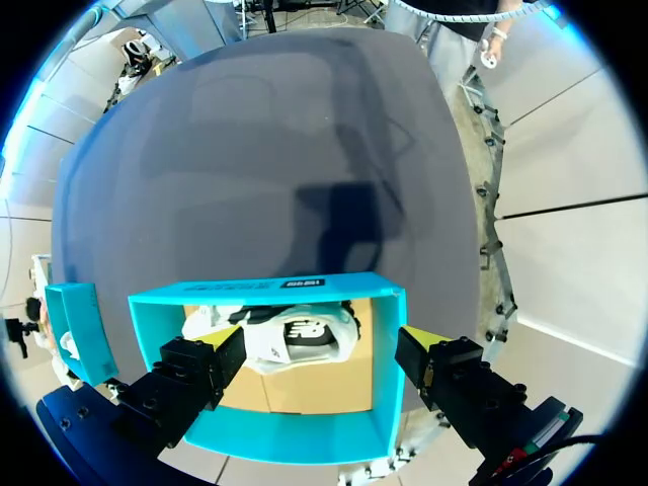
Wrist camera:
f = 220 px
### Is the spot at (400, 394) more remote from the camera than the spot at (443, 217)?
No

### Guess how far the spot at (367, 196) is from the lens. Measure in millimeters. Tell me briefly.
349 mm or so.

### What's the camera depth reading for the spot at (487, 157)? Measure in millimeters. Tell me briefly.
Around 1115 mm.

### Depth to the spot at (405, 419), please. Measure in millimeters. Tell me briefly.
Around 1048 mm.

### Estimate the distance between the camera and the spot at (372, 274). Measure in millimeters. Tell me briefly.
Around 310 mm.

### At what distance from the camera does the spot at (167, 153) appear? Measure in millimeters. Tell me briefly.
Depth: 351 mm.

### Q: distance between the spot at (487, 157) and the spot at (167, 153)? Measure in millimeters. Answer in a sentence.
The distance is about 1790 mm.

